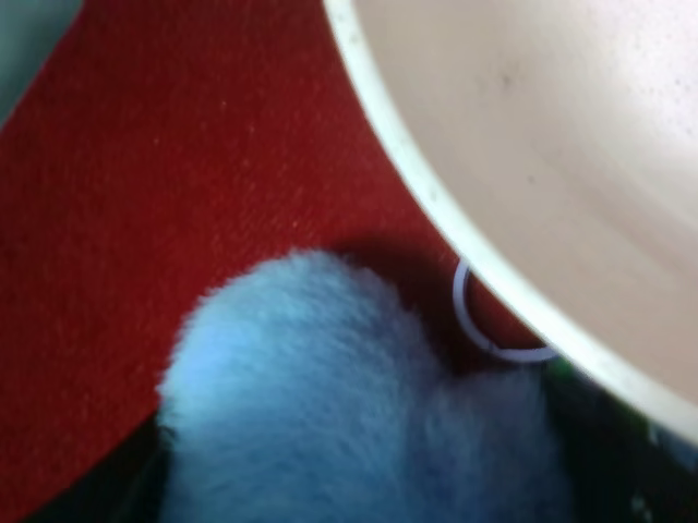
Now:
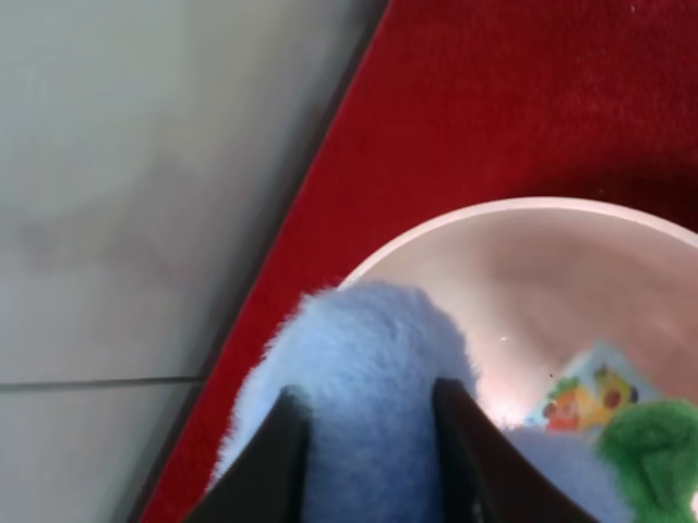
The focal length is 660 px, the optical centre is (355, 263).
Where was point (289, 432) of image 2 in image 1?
on the gripper
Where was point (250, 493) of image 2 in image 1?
on the gripper
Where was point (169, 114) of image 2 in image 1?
out of view
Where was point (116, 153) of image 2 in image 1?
out of view
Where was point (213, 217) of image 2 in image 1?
out of view
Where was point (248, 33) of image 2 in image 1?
out of view
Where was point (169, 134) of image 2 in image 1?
out of view
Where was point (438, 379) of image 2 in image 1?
on the gripper
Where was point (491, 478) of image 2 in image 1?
on the gripper
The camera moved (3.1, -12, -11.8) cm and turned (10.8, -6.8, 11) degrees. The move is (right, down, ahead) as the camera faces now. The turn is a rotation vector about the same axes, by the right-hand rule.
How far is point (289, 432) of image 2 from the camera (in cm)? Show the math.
Same point in image 1: it moves with the camera, so can't triangulate
Depth: about 10.0 cm
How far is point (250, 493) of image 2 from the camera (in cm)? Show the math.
Same point in image 1: it moves with the camera, so can't triangulate
Depth: about 8.6 cm
